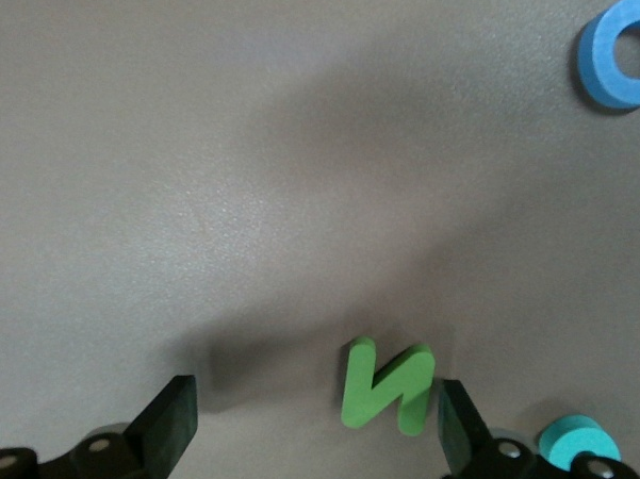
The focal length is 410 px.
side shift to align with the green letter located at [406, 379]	right 32 millimeters
